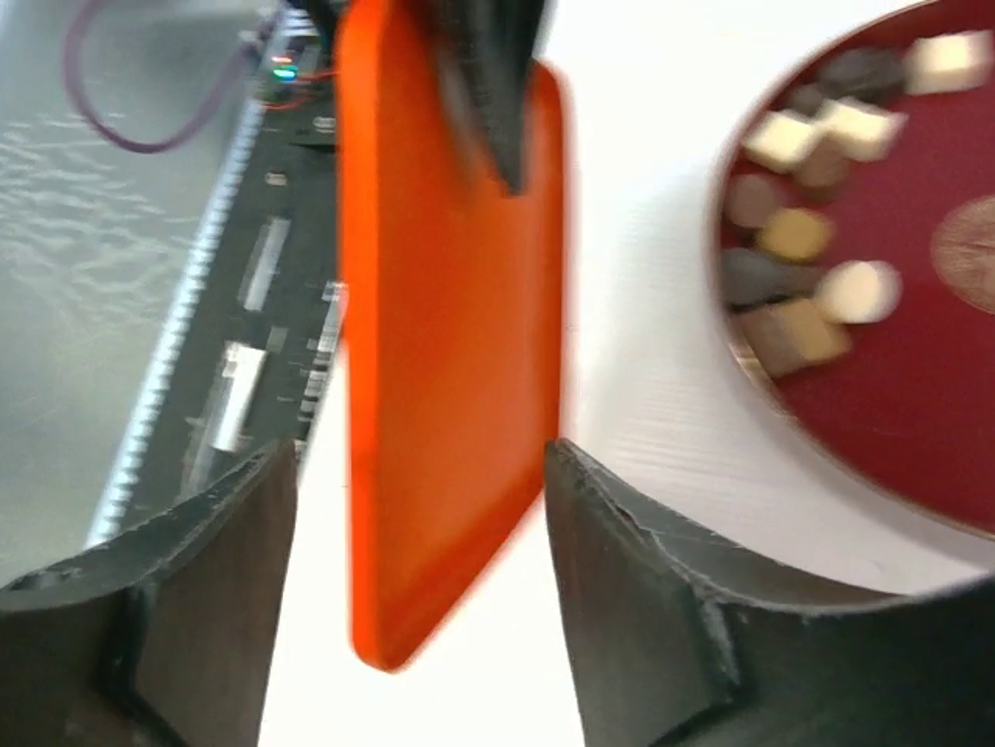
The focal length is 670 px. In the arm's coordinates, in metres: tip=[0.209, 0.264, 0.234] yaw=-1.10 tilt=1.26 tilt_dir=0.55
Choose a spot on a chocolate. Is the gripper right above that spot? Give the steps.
Chocolate: pixel (862, 73)
Going straight down, the gripper lands at: (478, 506)
Error right in the picture ≈ 0.199 m
Error up in the picture ≈ 0.246 m
Picture right, in the arm's axes = (cos(yaw), sin(yaw)) = (cos(-1.10), sin(-1.10)) = (0.454, -0.891)
Picture up, in the arm's axes = (-sin(yaw), cos(yaw)) = (0.891, 0.454)
Move = error right · picture right + error up · picture up = 0.199 · (0.454, -0.891) + 0.246 · (0.891, 0.454) = (0.310, -0.066) m
Target = tip + move = (0.209, 0.264) + (0.310, -0.066) = (0.519, 0.198) m
Length of the move = √(0.310² + (-0.066)²) = 0.317 m
Lined up (within 0.02 m)? 0.317 ≥ 0.02, so no
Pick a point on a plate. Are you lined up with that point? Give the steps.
Plate: pixel (944, 411)
Going straight down, the gripper lands at: (478, 506)
Error right in the picture ≈ 0.202 m
Error up in the picture ≈ 0.059 m
Picture right, in the arm's axes = (cos(yaw), sin(yaw)) = (cos(-1.10), sin(-1.10)) = (0.454, -0.891)
Picture up, in the arm's axes = (-sin(yaw), cos(yaw)) = (0.891, 0.454)
Move = error right · picture right + error up · picture up = 0.202 · (0.454, -0.891) + 0.059 · (0.891, 0.454) = (0.144, -0.153) m
Target = tip + move = (0.209, 0.264) + (0.144, -0.153) = (0.353, 0.111) m
Length of the move = √(0.144² + (-0.153)²) = 0.210 m
Lined up (within 0.02 m)? 0.210 ≥ 0.02, so no
